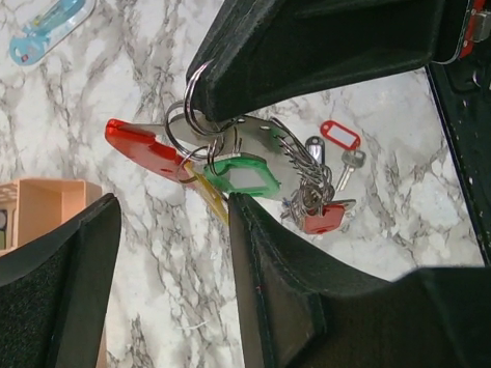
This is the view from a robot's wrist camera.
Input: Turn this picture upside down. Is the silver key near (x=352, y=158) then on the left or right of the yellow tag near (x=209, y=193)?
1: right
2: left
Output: 2
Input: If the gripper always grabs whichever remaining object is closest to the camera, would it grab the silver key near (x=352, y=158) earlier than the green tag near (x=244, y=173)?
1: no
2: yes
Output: 1
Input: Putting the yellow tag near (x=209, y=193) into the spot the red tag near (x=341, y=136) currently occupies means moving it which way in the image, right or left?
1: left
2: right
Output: 2
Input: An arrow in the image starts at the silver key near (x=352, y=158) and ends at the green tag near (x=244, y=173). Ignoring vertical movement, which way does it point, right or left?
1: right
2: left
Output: 2
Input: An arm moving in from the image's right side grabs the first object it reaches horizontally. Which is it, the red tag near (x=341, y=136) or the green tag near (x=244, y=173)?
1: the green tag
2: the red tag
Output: 2
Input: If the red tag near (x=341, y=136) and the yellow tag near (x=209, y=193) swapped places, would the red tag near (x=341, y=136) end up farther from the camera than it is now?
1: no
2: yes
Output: 1
